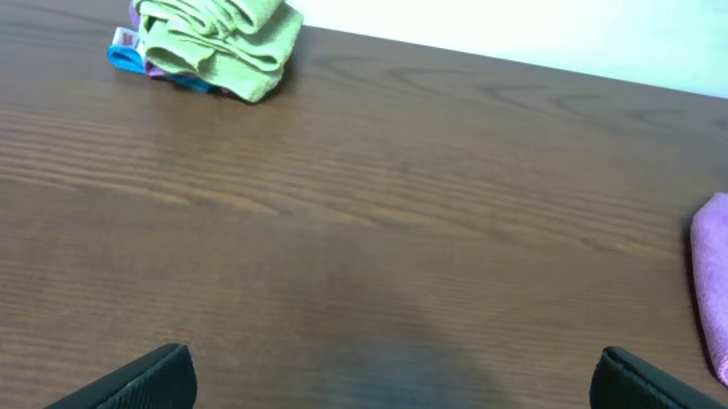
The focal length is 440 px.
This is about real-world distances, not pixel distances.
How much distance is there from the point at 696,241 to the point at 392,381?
0.30 metres

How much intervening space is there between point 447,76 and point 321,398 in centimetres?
41.5

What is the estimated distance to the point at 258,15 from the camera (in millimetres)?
381

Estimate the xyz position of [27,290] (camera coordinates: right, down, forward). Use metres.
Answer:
(-0.187, 0.048, 0.251)

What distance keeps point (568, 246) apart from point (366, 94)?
0.841 ft

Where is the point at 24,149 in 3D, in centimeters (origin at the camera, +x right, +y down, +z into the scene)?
(-24.9, -4.1, 33.4)

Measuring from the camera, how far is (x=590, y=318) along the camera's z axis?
28.7 cm

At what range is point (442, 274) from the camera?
0.30m

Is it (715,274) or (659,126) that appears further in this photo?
(659,126)

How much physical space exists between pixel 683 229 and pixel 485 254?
0.682ft

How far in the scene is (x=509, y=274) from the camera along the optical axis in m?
0.31

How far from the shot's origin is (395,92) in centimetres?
48.0

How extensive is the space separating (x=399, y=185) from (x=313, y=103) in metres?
0.14

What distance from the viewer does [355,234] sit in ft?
1.04

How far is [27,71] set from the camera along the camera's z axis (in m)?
0.41

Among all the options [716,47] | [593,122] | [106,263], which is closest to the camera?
[106,263]

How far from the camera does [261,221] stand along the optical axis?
1.027 feet

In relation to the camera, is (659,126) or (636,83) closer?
(659,126)

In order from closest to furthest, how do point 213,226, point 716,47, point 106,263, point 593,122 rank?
point 106,263, point 213,226, point 593,122, point 716,47

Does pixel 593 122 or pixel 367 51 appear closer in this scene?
pixel 593 122

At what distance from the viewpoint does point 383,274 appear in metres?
0.29

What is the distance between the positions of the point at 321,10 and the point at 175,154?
323mm

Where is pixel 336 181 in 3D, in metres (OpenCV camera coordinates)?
(-0.022, -0.019, 0.357)
